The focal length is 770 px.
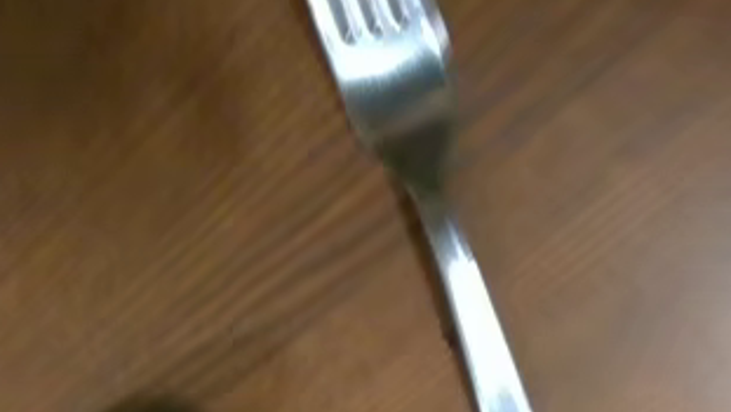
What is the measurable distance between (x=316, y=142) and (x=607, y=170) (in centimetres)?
7.2

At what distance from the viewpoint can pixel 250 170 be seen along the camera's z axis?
19.5cm

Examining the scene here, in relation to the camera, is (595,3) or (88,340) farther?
(88,340)

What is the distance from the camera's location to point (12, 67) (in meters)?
0.196

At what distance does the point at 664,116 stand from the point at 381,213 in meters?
0.072

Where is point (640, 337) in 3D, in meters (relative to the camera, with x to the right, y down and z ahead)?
(0.071, 0.034, 0.194)

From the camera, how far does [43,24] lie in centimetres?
19.3

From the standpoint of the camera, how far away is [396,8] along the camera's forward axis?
0.598 ft

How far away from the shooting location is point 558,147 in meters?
0.187

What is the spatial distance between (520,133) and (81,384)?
13.8 cm

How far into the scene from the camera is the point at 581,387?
0.650 feet

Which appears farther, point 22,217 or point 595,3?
point 22,217

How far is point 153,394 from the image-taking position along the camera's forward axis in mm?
211

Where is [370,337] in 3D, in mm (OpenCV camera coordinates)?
(1, 35, 201)

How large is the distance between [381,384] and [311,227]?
0.154 feet

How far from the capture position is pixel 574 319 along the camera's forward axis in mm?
195

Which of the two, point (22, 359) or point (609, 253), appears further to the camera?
point (22, 359)

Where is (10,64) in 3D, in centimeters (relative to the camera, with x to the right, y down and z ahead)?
(-8.9, -3.5, 19.6)

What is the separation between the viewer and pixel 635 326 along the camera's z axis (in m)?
0.194

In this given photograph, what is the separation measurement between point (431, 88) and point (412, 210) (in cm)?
3.0
